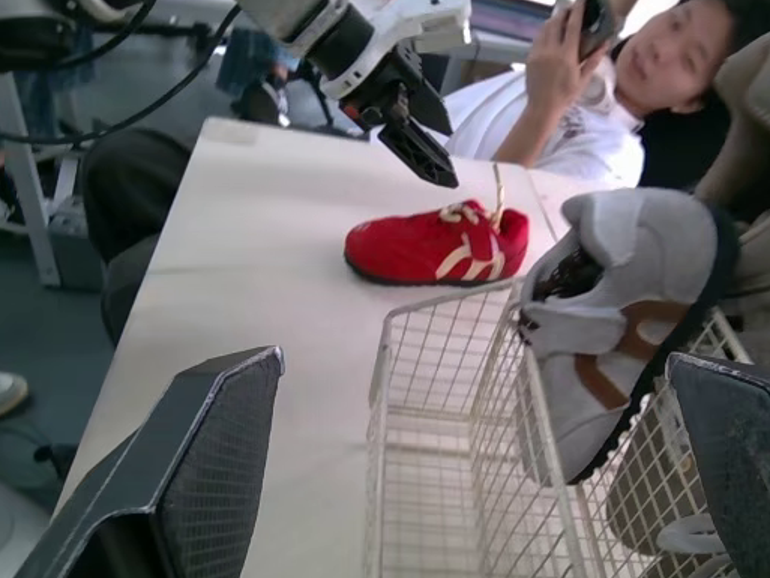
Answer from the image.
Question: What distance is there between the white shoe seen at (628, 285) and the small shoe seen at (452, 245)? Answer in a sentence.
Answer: A string stretched from the white shoe seen at (628, 285) to the small shoe seen at (452, 245) would measure 286 mm.

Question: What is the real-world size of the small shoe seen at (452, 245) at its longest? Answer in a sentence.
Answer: Lengthwise, the small shoe seen at (452, 245) comes in at around 166 mm.

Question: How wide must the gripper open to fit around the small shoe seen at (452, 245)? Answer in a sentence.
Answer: The breadth of the small shoe seen at (452, 245) is about 65 mm.

